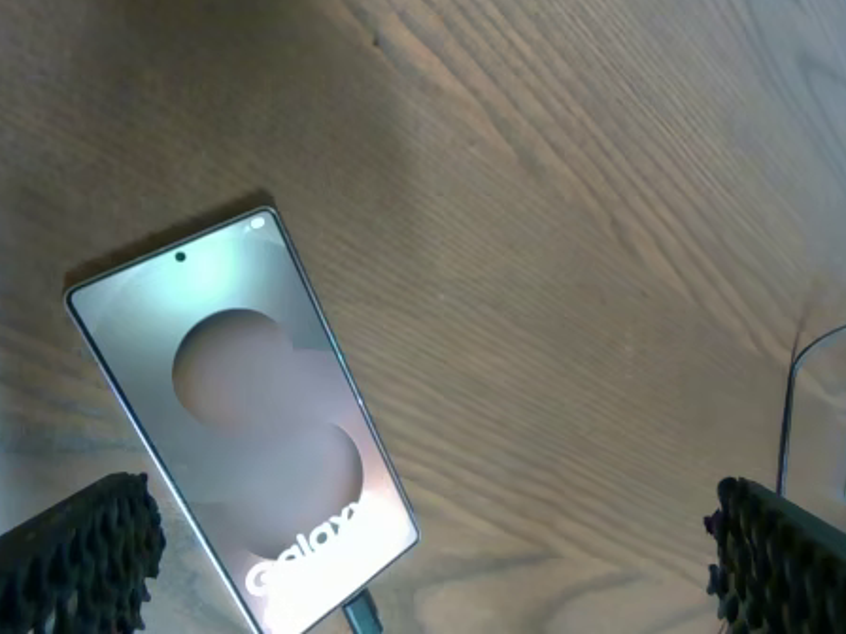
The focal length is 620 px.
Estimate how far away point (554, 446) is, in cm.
34.1
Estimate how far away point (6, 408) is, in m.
0.19
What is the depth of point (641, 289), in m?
0.38
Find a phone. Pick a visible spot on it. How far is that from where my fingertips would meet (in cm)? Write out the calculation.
Where the fingertips would meet: pixel (442, 512), depth: about 9.5 cm
Phone: pixel (203, 321), depth: about 22.1 cm
Ahead = object depth - fingertip depth = 22.1 - 9.5 = 12.6 cm
Right of the fingertips: about -8.8 cm
Down from the fingertips: about -2.4 cm
Straight-line distance = sqrt(ahead^2 + right^2 + down^2) = sqrt(12.6^2 + (-8.8)^2 + (-2.4)^2) = 15.6 cm
